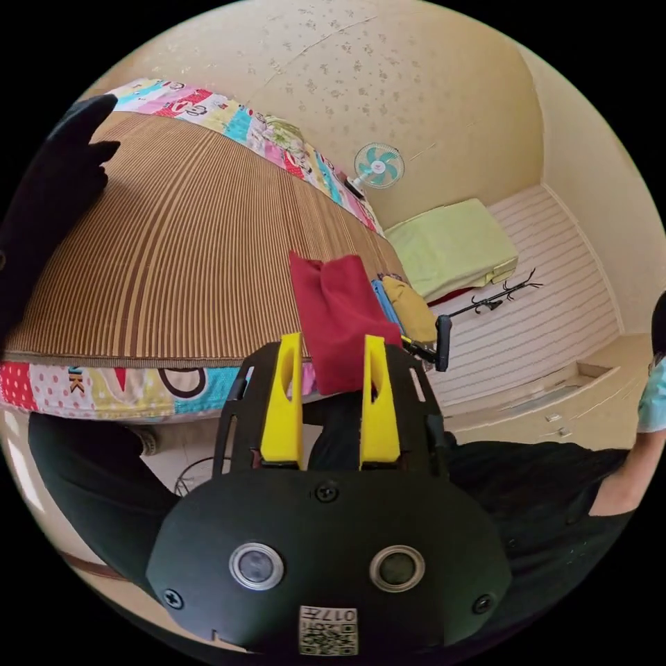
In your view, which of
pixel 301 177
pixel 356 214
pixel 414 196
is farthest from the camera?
pixel 414 196

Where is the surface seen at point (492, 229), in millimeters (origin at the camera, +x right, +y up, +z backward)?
(1767, 1236, -1558)

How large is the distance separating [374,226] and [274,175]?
872mm

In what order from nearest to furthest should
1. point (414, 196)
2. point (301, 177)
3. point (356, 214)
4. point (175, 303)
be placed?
point (175, 303), point (301, 177), point (356, 214), point (414, 196)

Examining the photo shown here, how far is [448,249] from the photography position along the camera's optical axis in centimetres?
180.9

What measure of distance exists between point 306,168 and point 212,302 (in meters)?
1.050

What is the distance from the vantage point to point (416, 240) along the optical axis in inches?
77.54

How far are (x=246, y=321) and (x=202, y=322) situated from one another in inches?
3.20

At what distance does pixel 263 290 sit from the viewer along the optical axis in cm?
38.1

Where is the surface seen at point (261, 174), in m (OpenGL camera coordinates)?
(-0.263, 0.594, -0.523)

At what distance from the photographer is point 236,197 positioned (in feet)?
1.316

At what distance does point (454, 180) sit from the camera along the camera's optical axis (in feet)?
4.748

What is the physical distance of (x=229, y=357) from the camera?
278 millimetres

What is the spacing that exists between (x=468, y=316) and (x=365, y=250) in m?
1.842

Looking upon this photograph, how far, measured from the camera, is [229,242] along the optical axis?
351 mm

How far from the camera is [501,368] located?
1.808 metres

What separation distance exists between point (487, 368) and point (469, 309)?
74.3cm

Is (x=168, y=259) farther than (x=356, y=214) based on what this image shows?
No

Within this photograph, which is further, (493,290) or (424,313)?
(493,290)

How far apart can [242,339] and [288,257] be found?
0.917 ft

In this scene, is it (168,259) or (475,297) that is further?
(475,297)

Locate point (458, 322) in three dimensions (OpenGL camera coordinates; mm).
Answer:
(1502, 221, -2116)

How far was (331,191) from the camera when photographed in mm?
944
